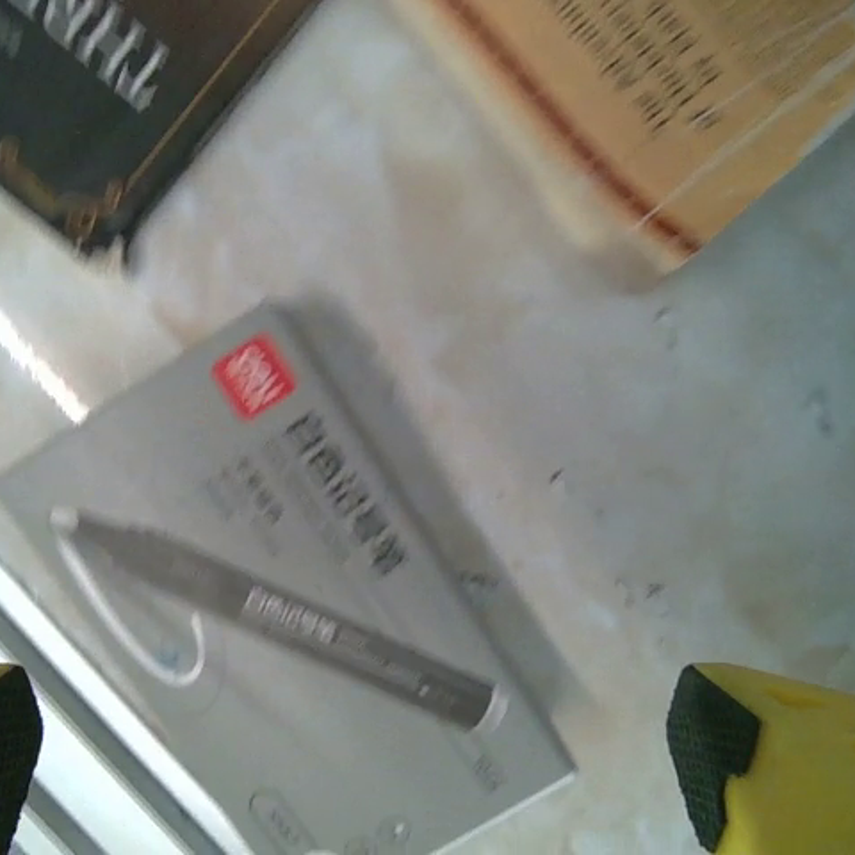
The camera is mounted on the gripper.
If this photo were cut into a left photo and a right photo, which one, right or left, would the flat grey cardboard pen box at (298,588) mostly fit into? Left
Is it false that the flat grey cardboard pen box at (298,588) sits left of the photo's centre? No
